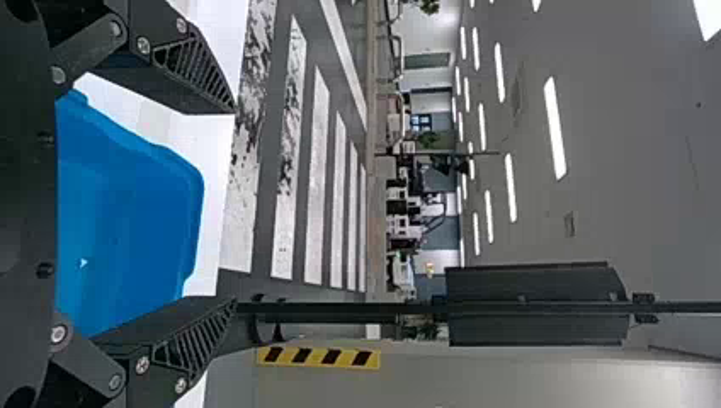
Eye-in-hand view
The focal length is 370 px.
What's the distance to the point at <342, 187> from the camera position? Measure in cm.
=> 492.9 centimeters.
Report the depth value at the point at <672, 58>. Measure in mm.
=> 2448 millimeters.
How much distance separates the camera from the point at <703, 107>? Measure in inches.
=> 86.4 inches.
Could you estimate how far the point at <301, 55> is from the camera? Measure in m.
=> 3.446 meters.
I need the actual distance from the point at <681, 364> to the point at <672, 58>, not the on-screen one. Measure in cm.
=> 193.1 centimeters.
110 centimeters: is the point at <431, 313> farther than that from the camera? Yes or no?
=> Yes.
